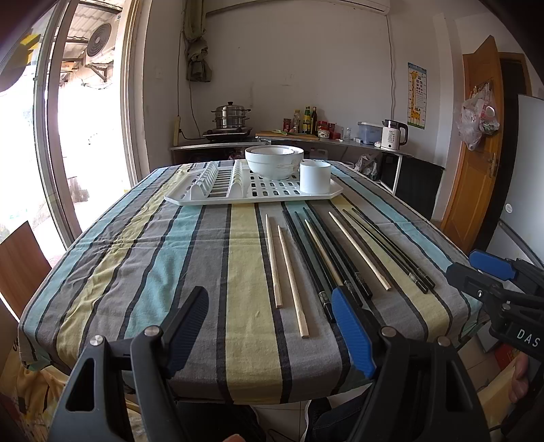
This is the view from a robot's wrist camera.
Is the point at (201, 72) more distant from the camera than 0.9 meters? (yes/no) yes
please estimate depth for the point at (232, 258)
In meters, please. Somewhere near 0.258 meters.
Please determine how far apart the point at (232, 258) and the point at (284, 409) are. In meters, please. Approximately 0.693 meters.
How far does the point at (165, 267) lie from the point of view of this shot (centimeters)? It's 23.6 centimeters away.
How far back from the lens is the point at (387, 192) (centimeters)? Roughly 49.2 centimeters from the viewpoint.
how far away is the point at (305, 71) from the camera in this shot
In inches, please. I'd say 53.2 inches.
